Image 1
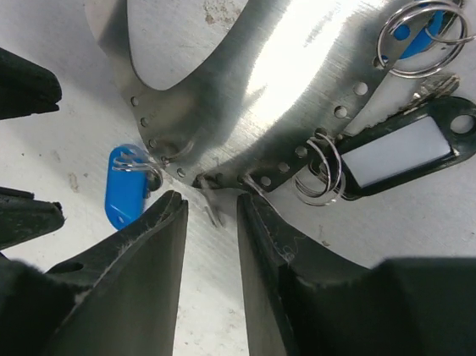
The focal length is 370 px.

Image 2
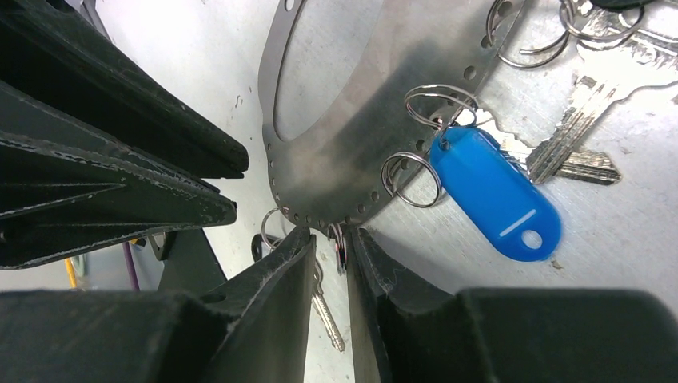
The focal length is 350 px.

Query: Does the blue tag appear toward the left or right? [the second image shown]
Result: Right
